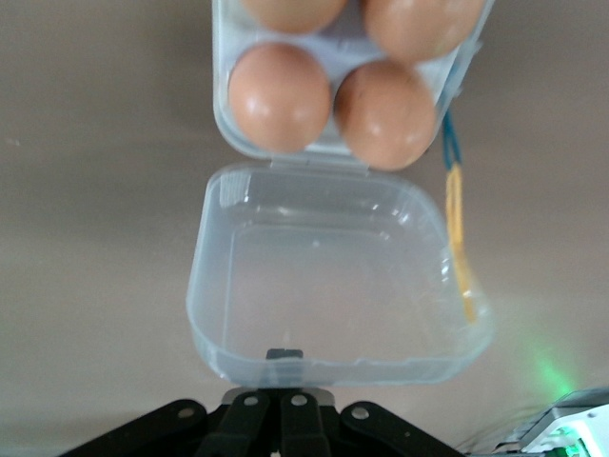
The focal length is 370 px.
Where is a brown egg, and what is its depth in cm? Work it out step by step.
Location: (280, 97)
Edge pixels: (280, 44), (280, 151)
Size in the image = 151 - 44 = 107 px
Real size ≈ 4.0 cm
Depth = focal length * real size / size in the image = 370 * 4.0 / 107 = 13.8 cm
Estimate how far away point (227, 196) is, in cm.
20.0
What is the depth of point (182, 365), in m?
0.365
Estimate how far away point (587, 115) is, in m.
0.212
